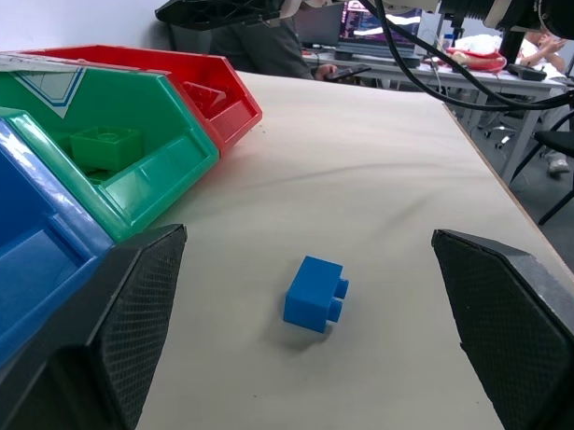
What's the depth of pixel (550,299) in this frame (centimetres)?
In camera coordinates, pixel (550,299) has a depth of 6.3cm.
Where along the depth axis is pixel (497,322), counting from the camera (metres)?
The distance from the camera to pixel (497,322) is 0.073m.
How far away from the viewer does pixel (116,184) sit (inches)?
The distance between the lens and pixel (116,184) is 6.5in.
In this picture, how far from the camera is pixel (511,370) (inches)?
The z-distance from the camera to pixel (511,370) is 2.7in.
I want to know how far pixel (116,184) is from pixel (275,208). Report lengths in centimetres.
As the crow flies, pixel (116,184) to pixel (275,208) is 10.7cm.
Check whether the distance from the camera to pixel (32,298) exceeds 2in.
yes
